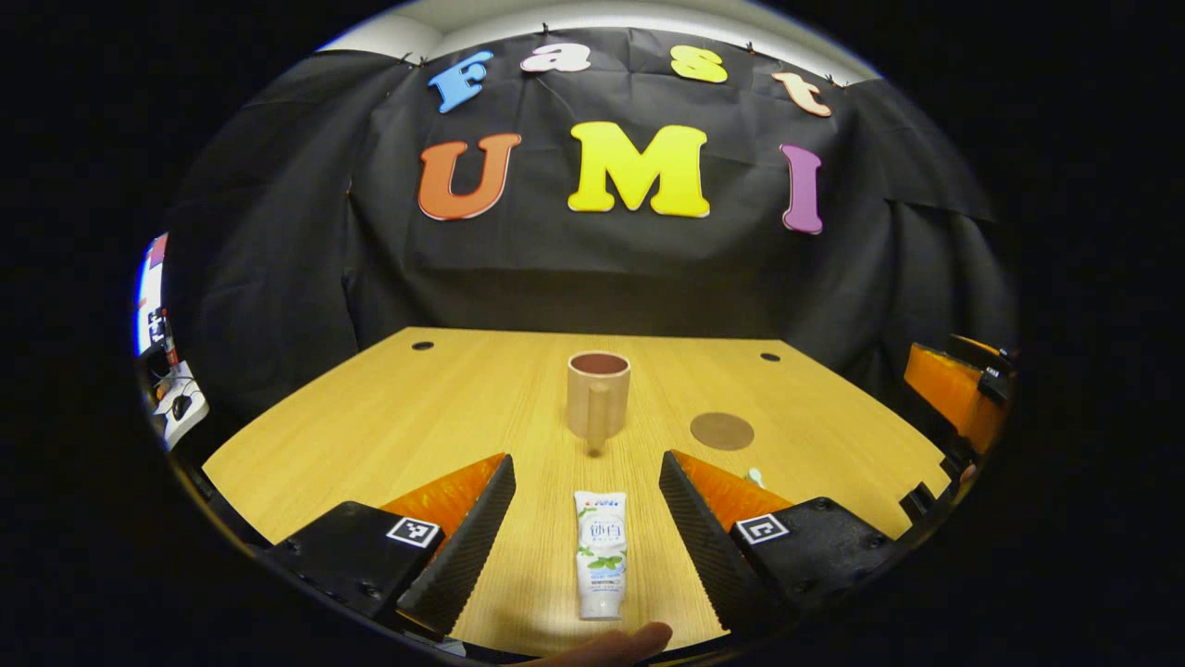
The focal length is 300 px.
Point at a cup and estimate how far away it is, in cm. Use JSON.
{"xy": [597, 395], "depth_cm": 28.5}
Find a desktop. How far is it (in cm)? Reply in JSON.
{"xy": [398, 418], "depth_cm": 32.8}
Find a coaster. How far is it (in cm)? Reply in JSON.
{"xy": [722, 431], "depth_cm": 34.9}
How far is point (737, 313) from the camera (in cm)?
69.7
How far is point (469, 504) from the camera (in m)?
0.09
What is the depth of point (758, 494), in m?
0.09
